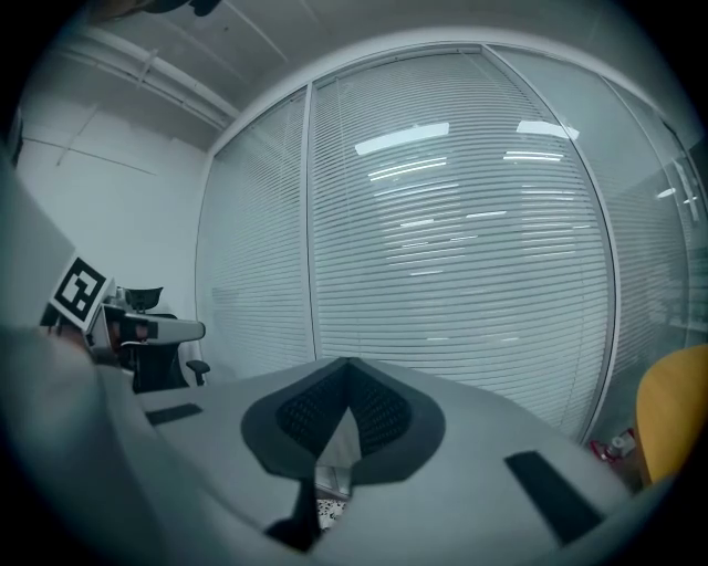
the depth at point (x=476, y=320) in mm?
384
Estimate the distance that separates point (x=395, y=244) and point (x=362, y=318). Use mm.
249
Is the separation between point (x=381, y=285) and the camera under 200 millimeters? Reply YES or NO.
NO
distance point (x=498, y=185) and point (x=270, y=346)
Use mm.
1038
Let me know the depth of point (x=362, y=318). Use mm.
515
